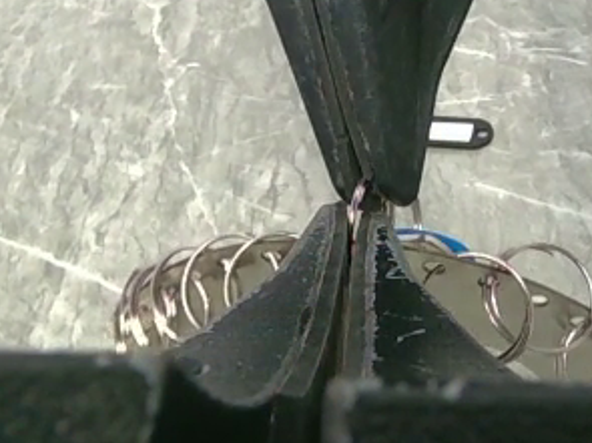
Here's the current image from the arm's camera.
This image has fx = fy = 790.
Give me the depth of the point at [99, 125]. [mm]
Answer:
525 mm.
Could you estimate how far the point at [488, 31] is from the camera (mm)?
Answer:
It's roughly 468 mm from the lens.
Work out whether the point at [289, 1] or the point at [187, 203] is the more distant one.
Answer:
The point at [187, 203], I'd say.
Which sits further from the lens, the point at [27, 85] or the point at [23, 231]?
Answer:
The point at [27, 85] is the farther one.
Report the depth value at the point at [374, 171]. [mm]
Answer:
143 mm from the camera.
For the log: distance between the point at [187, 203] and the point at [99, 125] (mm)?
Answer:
About 103 mm apart.
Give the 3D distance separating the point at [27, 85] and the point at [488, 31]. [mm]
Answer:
roughly 324 mm
